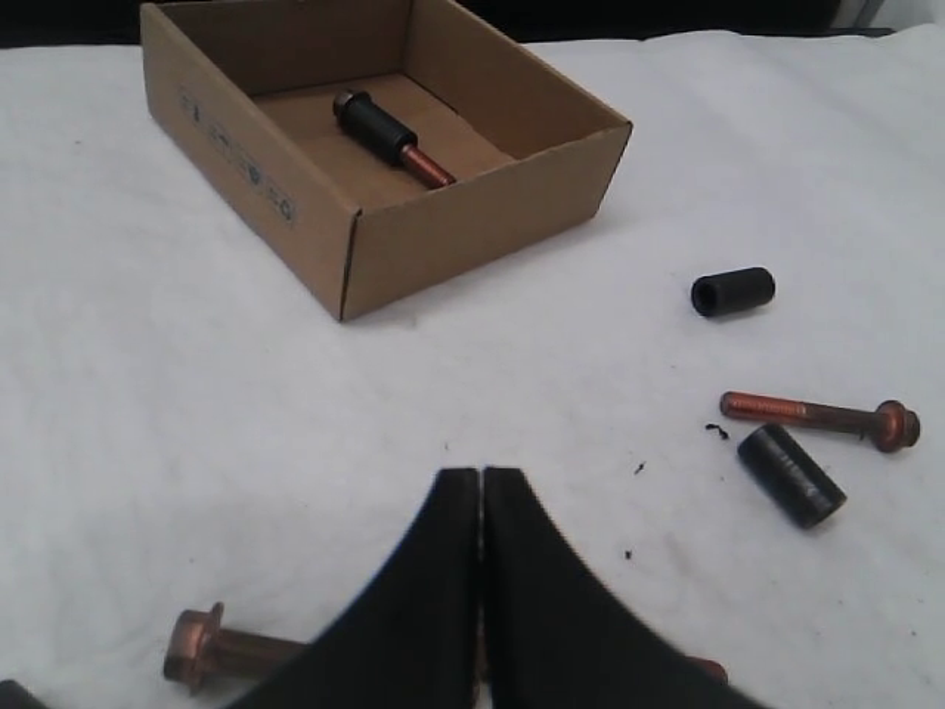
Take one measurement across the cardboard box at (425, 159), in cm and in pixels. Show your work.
Physical span ~ 18.0 cm
Edge pixels: (192, 159), (617, 159)
Span in the image = 617 - 192 = 425 px
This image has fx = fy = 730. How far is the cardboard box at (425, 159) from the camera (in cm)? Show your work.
Distance = focal length * physical span / span in the image = 730 * 18.0 / 425 = 30.9 cm
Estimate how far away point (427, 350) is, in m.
0.26
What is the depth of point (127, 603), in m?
0.18
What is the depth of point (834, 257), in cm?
37.5
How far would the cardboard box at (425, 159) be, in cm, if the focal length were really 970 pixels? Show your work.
Distance = focal length * physical span / span in the image = 970 * 18.0 / 425 = 41.1 cm
